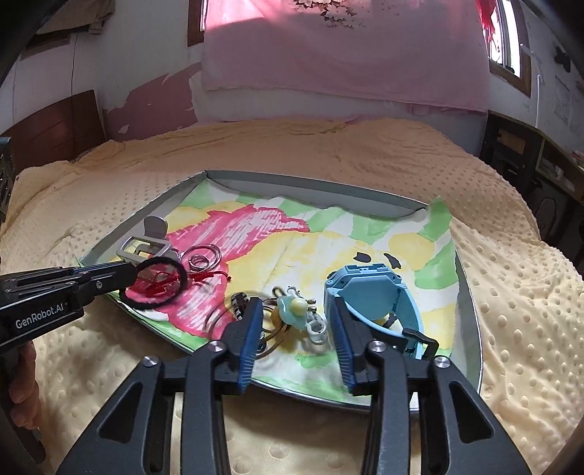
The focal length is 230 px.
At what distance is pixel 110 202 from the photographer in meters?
0.318

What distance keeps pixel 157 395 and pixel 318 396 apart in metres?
0.088

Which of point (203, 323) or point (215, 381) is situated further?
point (203, 323)

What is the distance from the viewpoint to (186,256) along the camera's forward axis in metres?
0.214

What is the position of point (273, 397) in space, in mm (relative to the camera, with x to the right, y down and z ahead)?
(-12, 86, 107)

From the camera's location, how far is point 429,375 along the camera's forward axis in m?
0.061

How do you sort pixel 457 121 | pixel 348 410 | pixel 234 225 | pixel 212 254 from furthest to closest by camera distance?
pixel 457 121, pixel 234 225, pixel 212 254, pixel 348 410

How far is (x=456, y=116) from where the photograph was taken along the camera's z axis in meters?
0.669

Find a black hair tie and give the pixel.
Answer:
[157, 281]

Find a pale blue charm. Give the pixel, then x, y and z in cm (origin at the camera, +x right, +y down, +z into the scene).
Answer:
[294,311], at (0.0, 4.0, 13.5)

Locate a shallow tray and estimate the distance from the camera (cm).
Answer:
(471, 329), 11.3 cm

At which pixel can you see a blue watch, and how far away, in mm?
(372, 296), 137 mm

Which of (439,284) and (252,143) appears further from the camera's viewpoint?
(252,143)

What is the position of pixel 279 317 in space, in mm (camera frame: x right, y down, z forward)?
(-10, 48, 148)

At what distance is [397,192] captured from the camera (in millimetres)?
392

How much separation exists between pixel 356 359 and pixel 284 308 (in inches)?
2.81

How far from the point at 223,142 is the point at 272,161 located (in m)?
0.341

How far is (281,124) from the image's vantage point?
0.835 metres

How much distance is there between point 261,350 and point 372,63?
3.338 feet

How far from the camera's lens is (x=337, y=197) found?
290 mm

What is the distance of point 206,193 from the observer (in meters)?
0.316
